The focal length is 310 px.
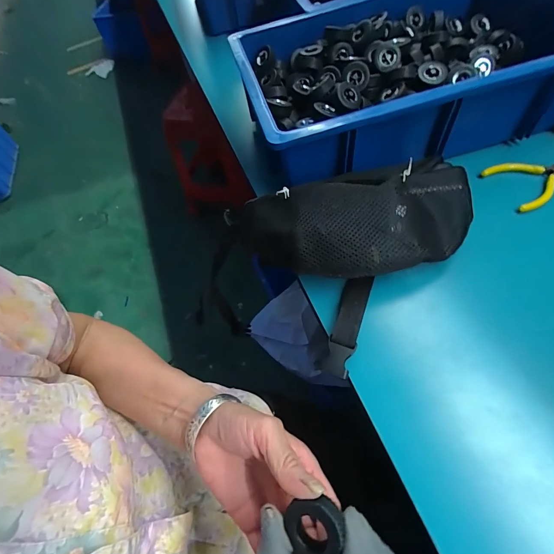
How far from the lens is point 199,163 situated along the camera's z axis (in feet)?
5.020

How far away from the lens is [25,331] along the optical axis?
0.213m

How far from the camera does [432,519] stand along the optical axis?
25.2 centimetres

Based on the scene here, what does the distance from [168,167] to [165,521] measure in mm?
1748

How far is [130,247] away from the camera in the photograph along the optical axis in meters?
1.472

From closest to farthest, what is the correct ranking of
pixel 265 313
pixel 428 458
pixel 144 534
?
1. pixel 144 534
2. pixel 428 458
3. pixel 265 313

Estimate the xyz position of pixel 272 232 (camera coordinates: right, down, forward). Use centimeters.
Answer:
(-0.7, -4.8, 34.0)

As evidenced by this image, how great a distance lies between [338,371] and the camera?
0.310m

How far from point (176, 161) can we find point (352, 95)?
1.446 meters

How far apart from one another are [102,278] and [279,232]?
4.538 ft

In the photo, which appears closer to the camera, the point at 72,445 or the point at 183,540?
the point at 72,445

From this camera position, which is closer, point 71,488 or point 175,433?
point 71,488

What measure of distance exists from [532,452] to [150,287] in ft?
4.454

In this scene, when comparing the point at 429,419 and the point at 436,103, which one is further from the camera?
the point at 436,103

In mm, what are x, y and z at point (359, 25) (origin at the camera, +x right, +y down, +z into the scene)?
(120, -374, 474)

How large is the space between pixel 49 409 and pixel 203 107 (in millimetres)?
1106

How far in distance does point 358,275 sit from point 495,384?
0.532 feet

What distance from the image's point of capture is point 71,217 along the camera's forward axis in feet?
5.423

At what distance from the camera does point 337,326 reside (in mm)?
329

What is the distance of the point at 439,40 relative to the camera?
0.495m

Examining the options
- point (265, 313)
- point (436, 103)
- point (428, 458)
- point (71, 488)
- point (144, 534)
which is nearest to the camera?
point (71, 488)

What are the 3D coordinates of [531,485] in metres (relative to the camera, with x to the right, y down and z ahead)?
(0.202, 0.167, 0.253)

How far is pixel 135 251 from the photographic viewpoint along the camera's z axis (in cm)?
146.0
